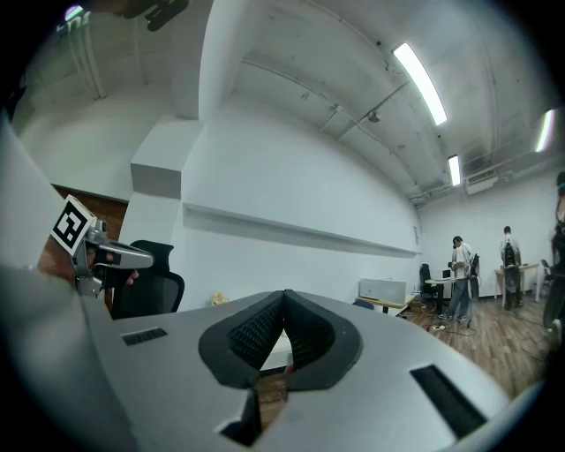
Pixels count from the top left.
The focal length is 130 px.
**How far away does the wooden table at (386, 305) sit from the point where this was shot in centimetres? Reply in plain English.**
The distance between the camera and the wooden table at (386, 305) comes out to 112.6 centimetres.

